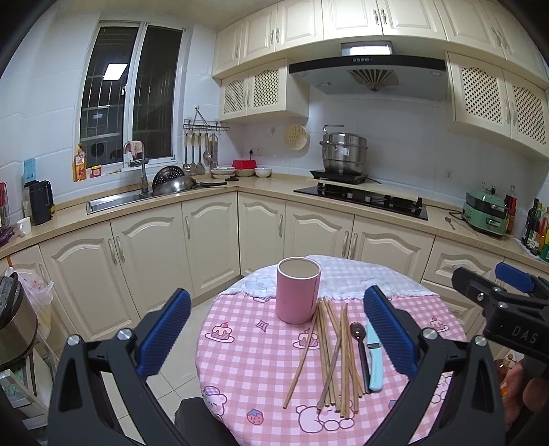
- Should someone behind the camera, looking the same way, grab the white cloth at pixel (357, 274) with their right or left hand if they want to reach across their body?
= left
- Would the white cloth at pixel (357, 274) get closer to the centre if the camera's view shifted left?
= no
